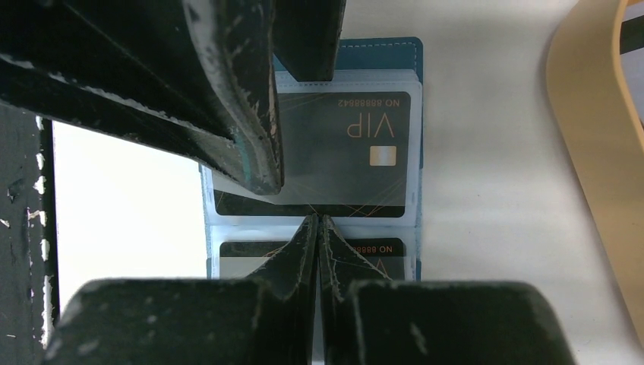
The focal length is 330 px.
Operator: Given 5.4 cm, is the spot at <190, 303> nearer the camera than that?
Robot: Yes
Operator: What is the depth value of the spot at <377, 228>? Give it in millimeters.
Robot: Approximately 145 mm.
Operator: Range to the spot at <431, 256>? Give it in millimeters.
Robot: Around 155 mm.
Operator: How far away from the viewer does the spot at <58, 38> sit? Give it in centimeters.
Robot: Estimated at 5.9 cm.
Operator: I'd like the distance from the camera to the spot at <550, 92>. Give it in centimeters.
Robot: It's about 13.6 cm away.
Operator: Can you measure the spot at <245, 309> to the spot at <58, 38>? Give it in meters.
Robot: Approximately 0.061 m.
